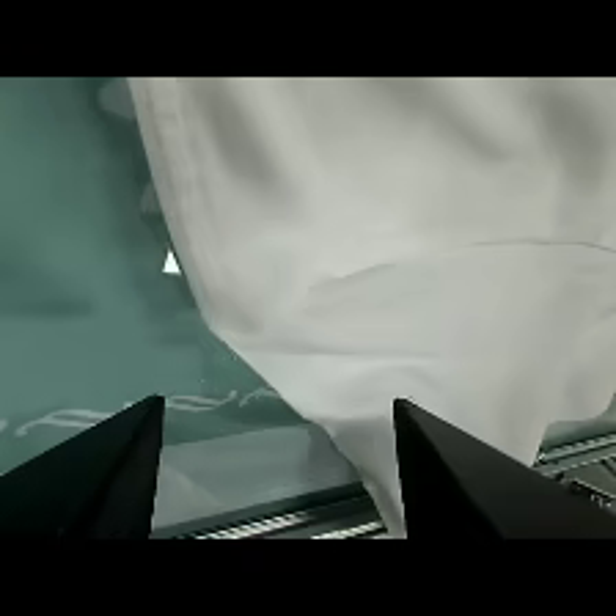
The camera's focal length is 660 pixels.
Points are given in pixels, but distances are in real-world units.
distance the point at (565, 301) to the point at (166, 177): 8 inches.
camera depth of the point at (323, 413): 10 inches.
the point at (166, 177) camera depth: 6 inches.
